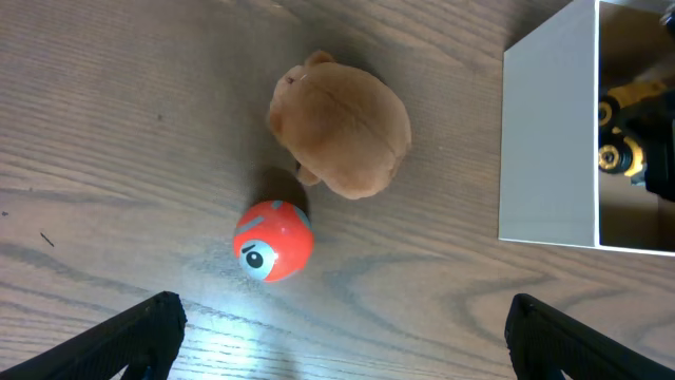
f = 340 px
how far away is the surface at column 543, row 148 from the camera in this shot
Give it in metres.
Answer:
approximately 0.272 m
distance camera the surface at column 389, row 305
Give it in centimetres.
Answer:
approximately 29.8 cm
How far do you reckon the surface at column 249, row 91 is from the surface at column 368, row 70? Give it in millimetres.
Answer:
approximately 108 mm
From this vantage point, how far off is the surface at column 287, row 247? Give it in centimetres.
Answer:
approximately 23.1 cm
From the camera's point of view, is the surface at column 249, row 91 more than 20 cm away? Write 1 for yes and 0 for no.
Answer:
1
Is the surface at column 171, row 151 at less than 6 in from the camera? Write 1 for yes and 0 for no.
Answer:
0
